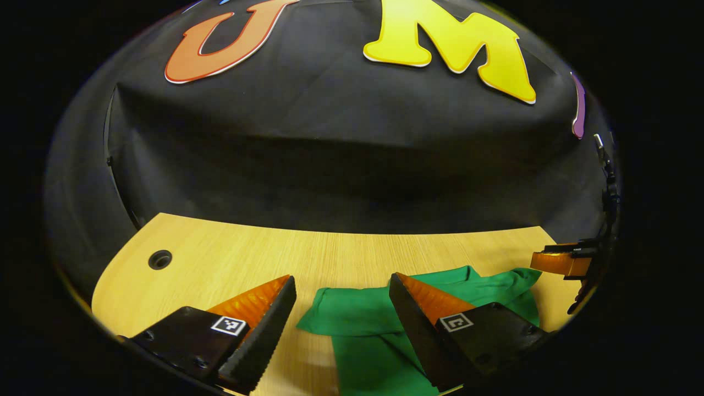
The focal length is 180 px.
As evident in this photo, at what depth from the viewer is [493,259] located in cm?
20.9

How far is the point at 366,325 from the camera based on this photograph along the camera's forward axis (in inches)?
5.38

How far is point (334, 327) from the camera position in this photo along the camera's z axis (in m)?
0.134

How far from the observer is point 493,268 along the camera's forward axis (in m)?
0.191

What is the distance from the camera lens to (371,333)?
5.05 inches

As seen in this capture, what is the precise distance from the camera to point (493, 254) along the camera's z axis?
22.0 cm

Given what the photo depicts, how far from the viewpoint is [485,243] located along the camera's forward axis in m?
0.244

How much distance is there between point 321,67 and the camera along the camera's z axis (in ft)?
0.396

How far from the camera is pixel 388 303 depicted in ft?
0.529
